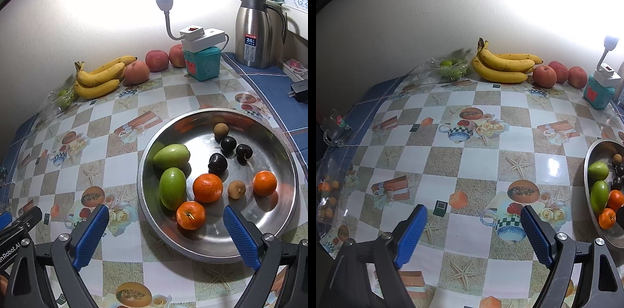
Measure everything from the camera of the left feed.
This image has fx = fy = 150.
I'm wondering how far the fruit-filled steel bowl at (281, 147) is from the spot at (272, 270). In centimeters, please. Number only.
20.8

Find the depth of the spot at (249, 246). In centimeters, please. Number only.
6.0

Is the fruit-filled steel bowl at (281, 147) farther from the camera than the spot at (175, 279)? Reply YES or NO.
YES.

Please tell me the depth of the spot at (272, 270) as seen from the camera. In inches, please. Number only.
1.4

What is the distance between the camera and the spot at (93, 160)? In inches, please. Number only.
11.4

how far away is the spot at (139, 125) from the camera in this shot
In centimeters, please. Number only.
30.7

